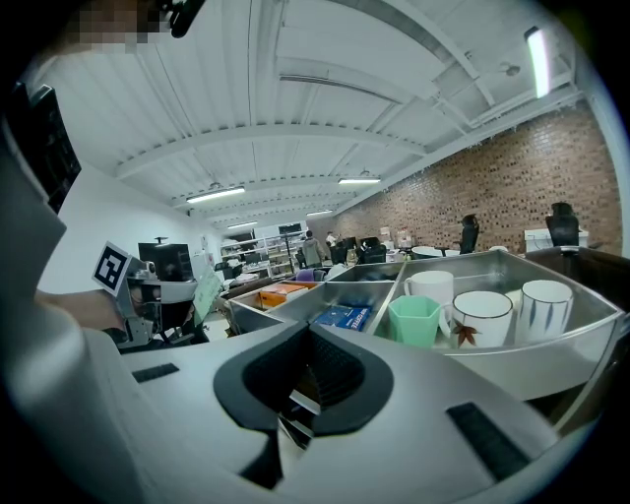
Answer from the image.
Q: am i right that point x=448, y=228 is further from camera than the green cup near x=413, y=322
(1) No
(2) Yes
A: (2) Yes
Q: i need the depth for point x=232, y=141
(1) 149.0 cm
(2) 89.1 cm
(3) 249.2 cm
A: (1) 149.0 cm
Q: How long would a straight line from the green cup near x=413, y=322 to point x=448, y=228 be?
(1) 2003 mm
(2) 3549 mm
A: (2) 3549 mm
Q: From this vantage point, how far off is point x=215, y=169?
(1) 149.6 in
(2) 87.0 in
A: (2) 87.0 in
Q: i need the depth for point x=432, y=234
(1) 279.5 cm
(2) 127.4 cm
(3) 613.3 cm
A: (1) 279.5 cm
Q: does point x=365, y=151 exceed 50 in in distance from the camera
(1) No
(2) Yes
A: (2) Yes
